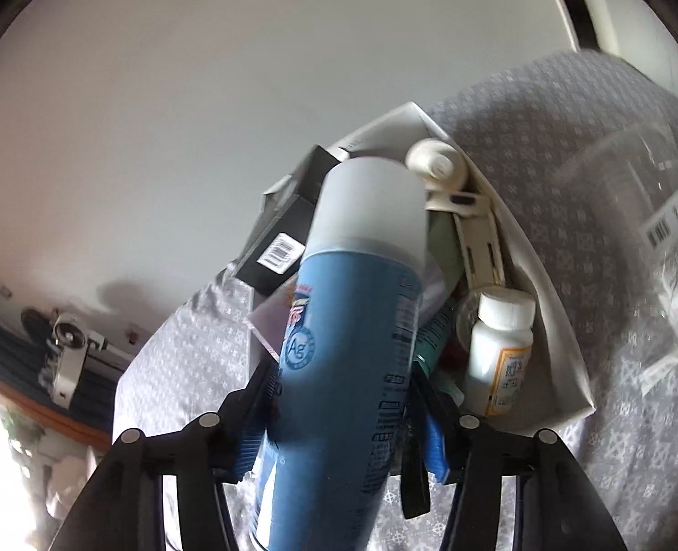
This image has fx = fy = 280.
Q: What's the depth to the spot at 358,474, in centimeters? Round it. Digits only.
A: 8
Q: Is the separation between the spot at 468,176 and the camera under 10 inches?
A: Yep
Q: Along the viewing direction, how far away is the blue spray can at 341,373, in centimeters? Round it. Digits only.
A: 9
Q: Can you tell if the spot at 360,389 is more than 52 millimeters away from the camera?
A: Yep
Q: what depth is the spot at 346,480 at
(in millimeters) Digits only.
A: 79
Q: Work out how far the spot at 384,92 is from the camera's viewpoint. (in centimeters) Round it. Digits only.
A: 90
